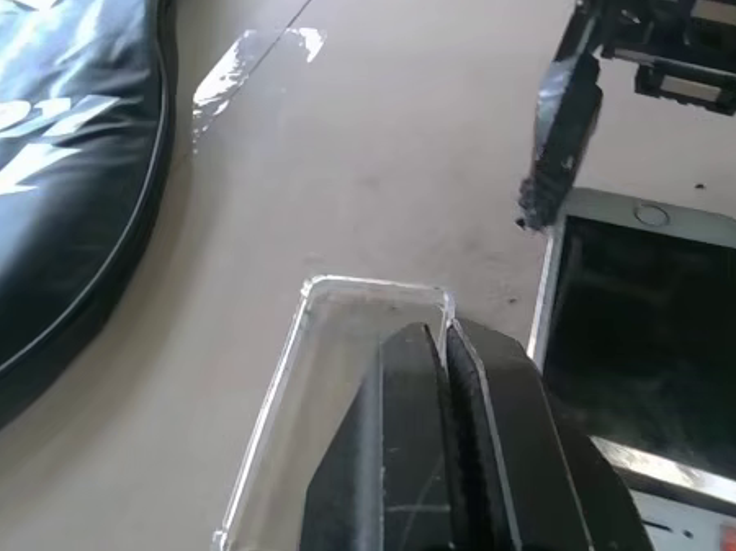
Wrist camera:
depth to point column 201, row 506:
0.199 m.
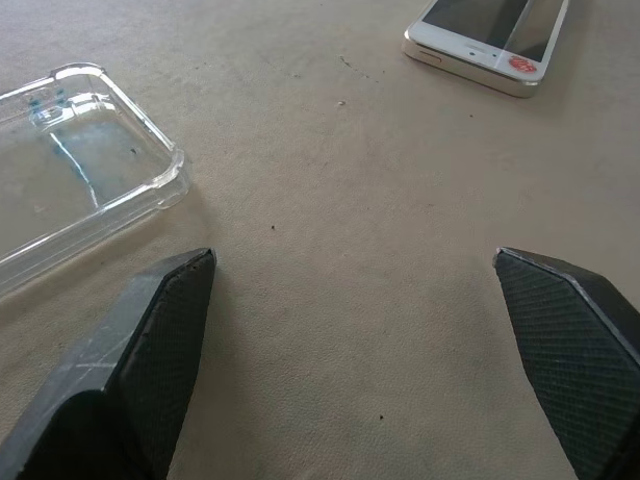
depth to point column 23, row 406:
0.081 m.
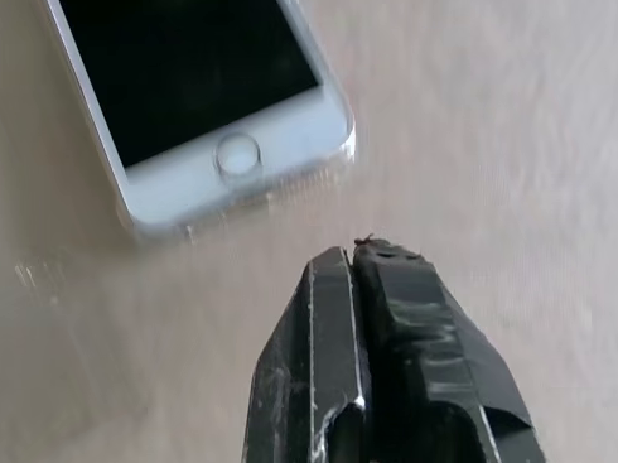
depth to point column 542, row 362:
0.121 m.
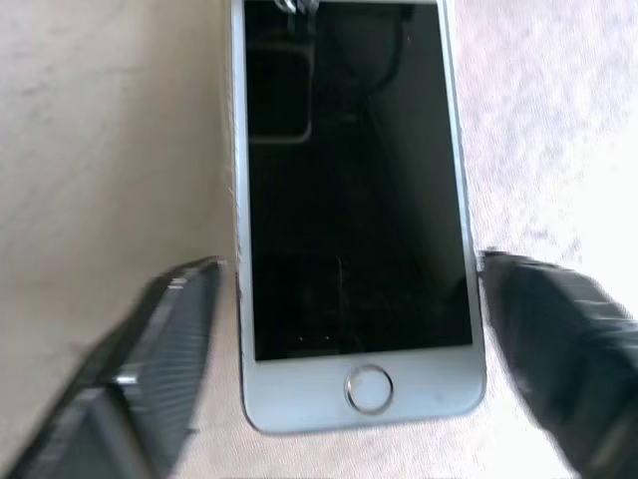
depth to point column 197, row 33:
0.101 m.
